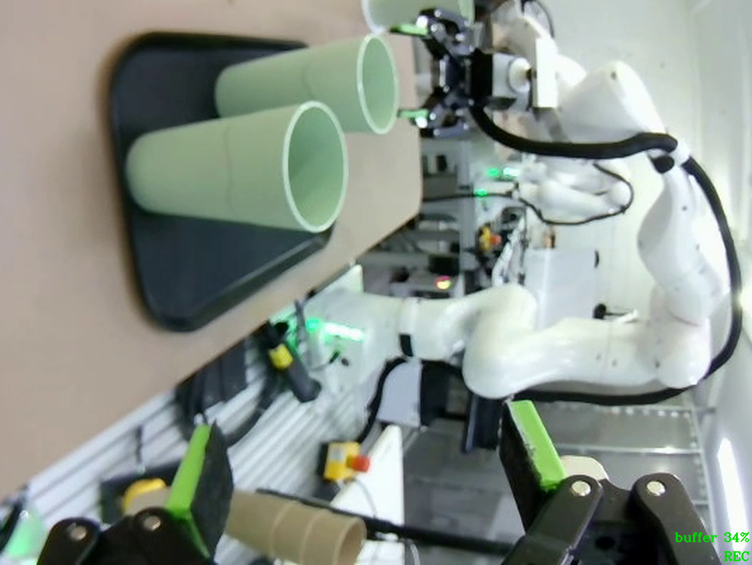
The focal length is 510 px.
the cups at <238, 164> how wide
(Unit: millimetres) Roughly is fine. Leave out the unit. 72
